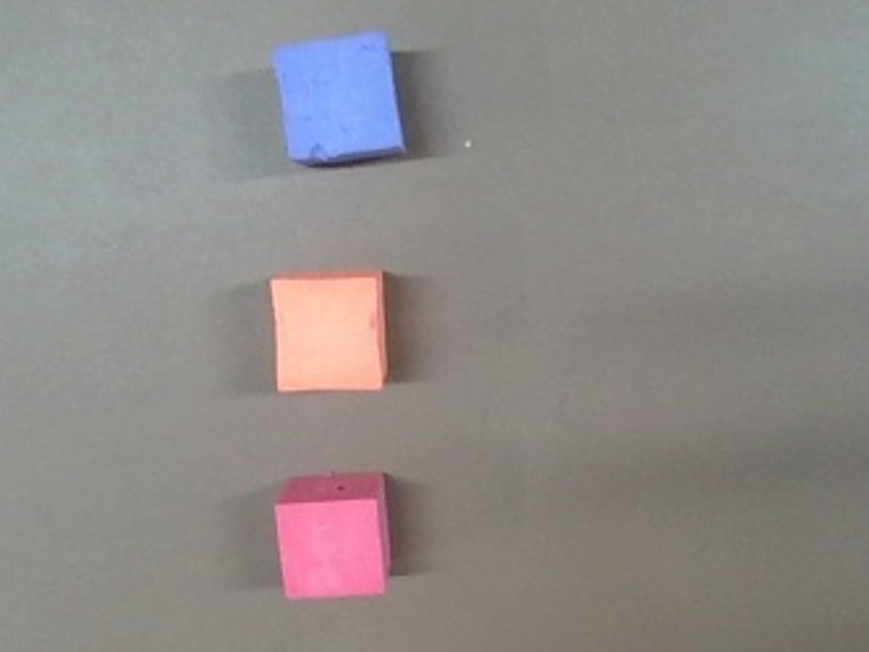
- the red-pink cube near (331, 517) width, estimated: 0.06 meters
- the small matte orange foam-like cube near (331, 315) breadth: 0.06 meters
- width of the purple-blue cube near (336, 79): 0.06 meters
